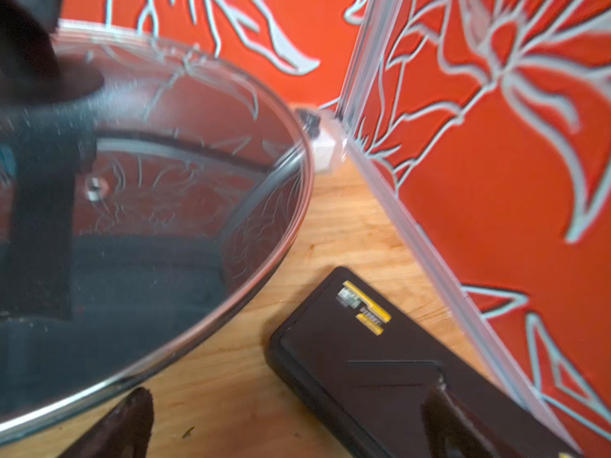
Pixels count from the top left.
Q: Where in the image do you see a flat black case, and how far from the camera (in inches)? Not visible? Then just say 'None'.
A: x=374, y=366, 6.8 in
